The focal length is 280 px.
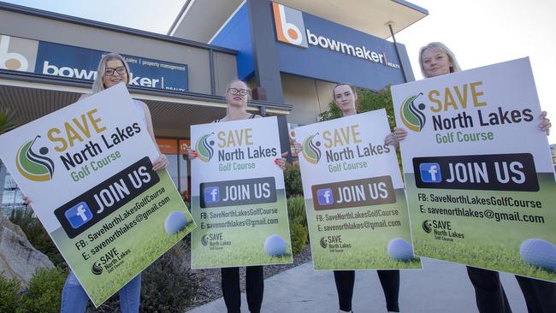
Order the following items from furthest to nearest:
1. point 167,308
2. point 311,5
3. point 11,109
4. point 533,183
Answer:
point 311,5, point 11,109, point 167,308, point 533,183

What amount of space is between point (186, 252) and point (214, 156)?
2.79m

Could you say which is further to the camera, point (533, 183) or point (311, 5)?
point (311, 5)

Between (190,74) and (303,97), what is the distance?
590cm

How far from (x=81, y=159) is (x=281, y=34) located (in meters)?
12.0

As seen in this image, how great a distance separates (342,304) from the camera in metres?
2.39

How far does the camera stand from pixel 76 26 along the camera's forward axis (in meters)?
9.01

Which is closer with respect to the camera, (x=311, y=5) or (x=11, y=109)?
(x=11, y=109)

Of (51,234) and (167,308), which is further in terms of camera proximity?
(167,308)

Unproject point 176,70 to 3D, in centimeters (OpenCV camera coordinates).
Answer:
(-368, -312, 1030)

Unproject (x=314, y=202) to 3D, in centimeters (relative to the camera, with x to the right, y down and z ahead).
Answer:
(33, 42, 260)

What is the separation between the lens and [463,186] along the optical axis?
1998 mm

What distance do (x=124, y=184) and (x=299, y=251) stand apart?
3718 mm

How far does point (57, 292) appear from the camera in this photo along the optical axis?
248 centimetres

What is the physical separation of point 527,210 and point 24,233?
5.60 metres

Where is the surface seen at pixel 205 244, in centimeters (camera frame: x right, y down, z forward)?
(-62, 75, 242)

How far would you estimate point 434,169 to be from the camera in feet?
6.95

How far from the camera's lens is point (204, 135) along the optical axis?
263 centimetres

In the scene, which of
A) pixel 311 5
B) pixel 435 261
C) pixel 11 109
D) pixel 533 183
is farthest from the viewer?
pixel 311 5

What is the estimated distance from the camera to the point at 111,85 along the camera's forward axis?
2227 millimetres

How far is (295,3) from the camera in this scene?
601 inches

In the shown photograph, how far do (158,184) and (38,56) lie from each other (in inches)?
364

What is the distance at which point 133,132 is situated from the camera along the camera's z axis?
2170 millimetres
